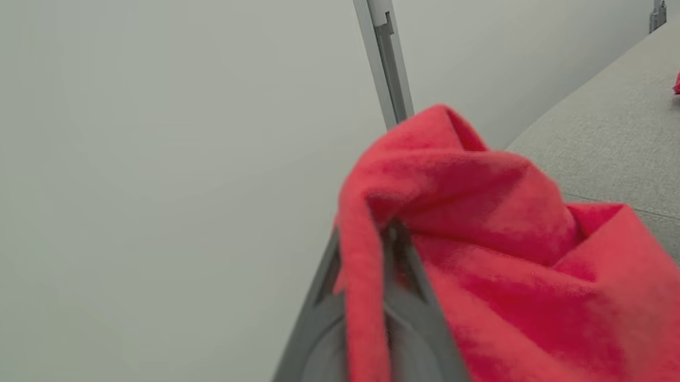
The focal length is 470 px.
Of the point at x=596, y=257 and the point at x=208, y=344, is the latter farther from the camera?
1: Yes
2: No
1

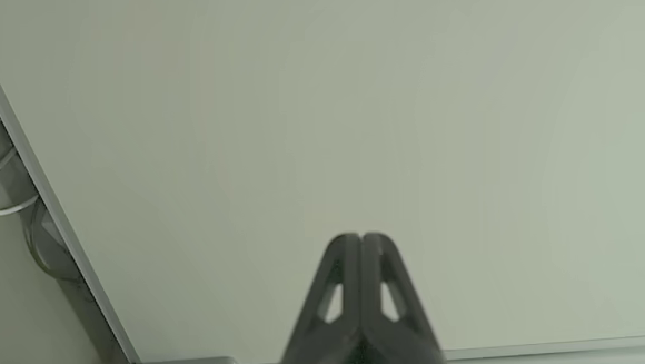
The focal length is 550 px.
Of the point at x=147, y=32 and the point at x=55, y=361, is the latter farther from the camera?
1: Yes
2: No
1

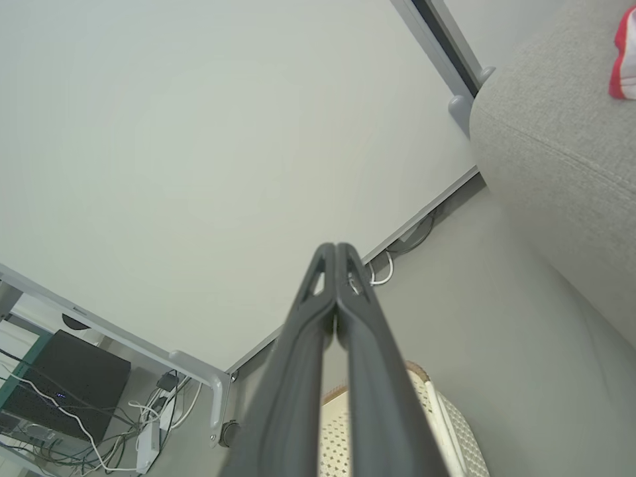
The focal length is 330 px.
Of the point at x=379, y=165 and the point at x=613, y=89, is the latter farther from the camera?
1: Yes
2: No
2

